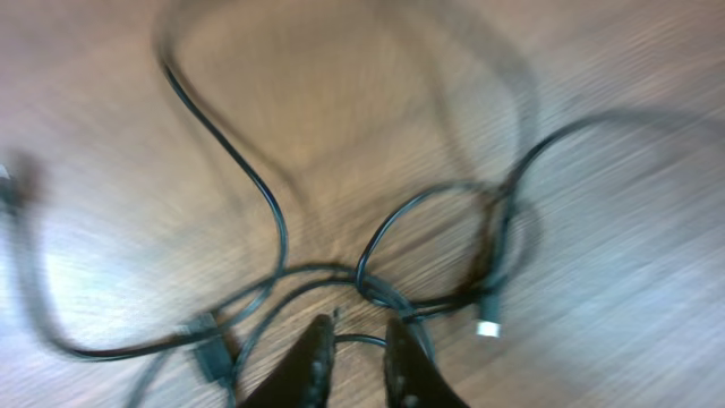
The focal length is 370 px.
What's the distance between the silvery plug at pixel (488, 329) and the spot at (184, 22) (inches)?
7.6

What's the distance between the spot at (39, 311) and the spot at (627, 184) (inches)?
10.8

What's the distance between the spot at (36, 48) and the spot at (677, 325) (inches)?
12.9

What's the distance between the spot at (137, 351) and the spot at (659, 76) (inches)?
11.1

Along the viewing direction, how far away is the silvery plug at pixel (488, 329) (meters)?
0.178

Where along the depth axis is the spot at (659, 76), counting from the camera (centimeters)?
19.0

